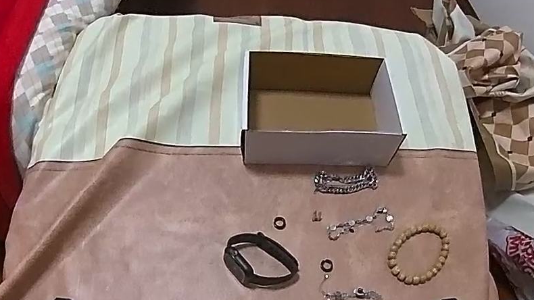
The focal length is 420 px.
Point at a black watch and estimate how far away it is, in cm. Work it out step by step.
Location: (241, 269)
Opposite edges: (224, 259), (297, 259)
Size in pixels = 297 − 224 = 73 px
Actual size ≈ 7.6 cm
Depth = focal length × actual size / size in pixels = 420 × 7.6 / 73 = 43.7 cm
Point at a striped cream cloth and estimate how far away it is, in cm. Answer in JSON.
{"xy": [140, 76], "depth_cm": 54.2}
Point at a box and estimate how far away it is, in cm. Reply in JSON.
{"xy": [327, 110], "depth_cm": 53.1}
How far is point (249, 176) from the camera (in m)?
0.48
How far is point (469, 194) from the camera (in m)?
0.48
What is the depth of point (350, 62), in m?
0.50
